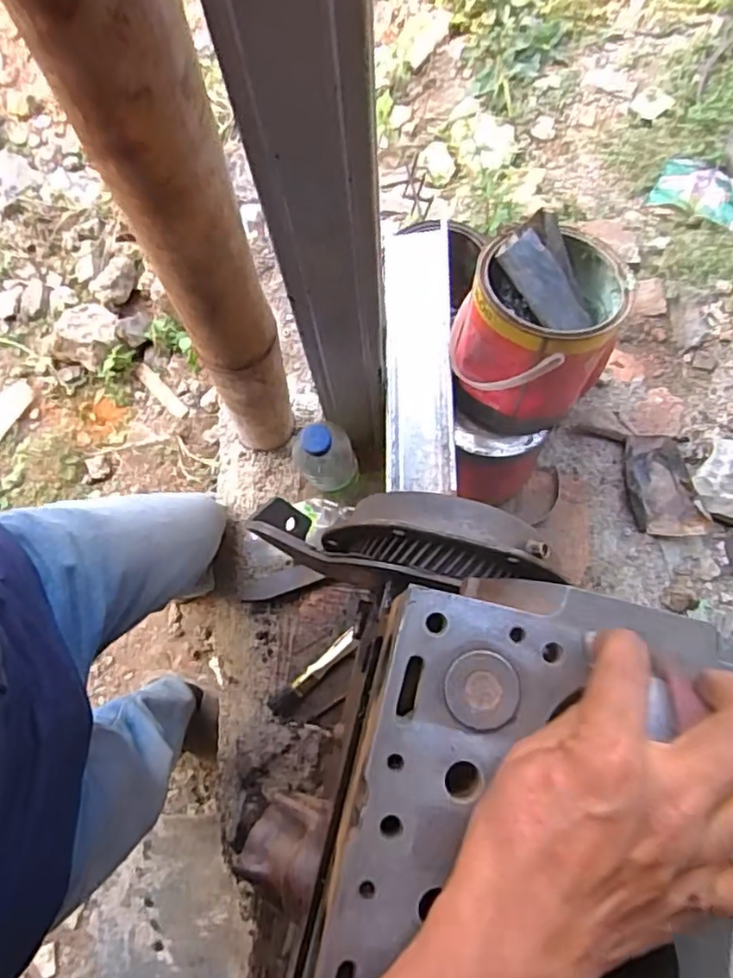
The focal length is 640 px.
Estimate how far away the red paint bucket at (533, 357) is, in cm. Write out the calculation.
Endpoints: (576, 230), (492, 431)
True size ≈ 23.1 cm
Size in pixels = √((576 - 492)² + (431 - 230)²) = 218 px
Distance = focal length × true size / size in pixels = 640 × 23.1 / 218 = 67.8 cm
